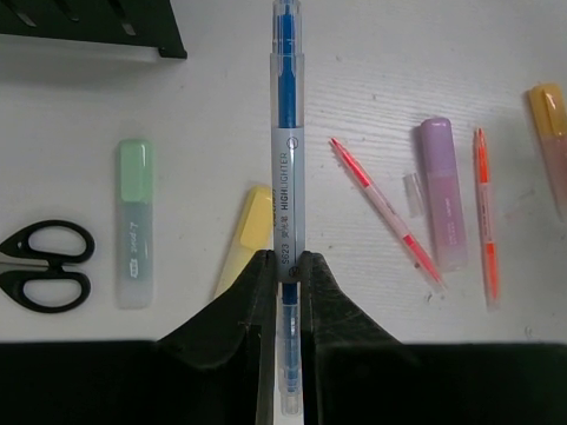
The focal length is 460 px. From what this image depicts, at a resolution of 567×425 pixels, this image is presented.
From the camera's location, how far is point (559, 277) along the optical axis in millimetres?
365

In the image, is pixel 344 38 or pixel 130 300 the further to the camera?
pixel 344 38

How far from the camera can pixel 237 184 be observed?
346mm

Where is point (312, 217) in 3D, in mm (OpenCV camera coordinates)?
(23, 4, 350)

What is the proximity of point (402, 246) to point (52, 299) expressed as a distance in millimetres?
257

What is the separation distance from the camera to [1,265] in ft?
1.065

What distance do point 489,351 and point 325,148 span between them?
1.068ft

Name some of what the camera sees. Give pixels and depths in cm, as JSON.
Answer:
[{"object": "yellow marker", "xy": [246, 230], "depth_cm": 33.0}, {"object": "orange pen", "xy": [485, 217], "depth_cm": 35.7}, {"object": "red pen", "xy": [384, 210], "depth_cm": 34.9}, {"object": "green marker", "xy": [133, 221], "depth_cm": 32.8}, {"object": "orange marker", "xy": [554, 146], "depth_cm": 36.1}, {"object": "purple marker", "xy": [443, 205], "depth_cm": 34.6}]

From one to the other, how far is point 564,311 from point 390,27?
0.272 m

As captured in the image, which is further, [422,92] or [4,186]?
[422,92]

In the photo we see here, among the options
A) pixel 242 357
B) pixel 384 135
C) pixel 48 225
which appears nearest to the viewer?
pixel 242 357

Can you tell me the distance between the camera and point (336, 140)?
1.160 ft

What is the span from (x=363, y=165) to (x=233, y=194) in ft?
0.335

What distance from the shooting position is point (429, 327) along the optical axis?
354 millimetres

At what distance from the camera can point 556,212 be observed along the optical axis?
1.205 feet

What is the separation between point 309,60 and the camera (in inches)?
14.03

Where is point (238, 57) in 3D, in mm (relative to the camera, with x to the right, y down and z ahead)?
(-34, -118, 352)

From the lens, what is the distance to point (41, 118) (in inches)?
13.27
